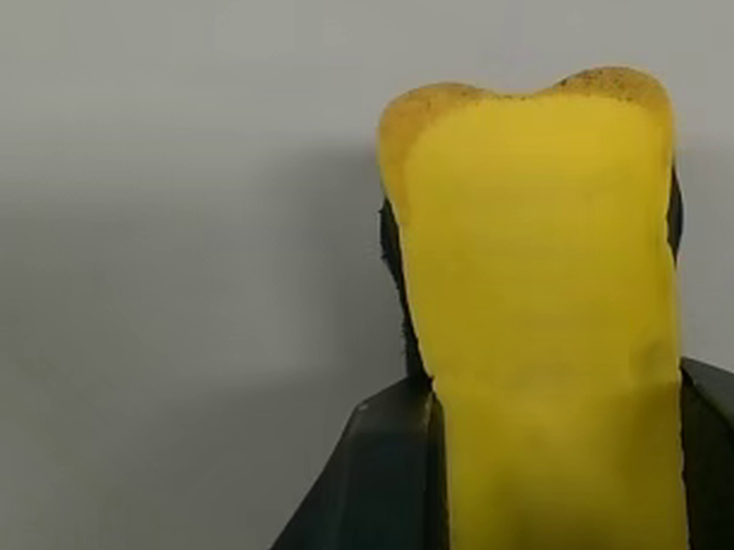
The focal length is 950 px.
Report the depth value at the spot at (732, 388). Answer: 85 mm
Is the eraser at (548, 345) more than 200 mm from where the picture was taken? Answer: No
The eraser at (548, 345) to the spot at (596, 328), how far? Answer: 5 mm
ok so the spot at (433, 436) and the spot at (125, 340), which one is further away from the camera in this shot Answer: The spot at (125, 340)
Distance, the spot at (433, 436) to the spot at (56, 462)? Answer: 54 mm
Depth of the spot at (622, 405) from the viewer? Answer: 90 mm
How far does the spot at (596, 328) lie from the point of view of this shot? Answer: 93 mm
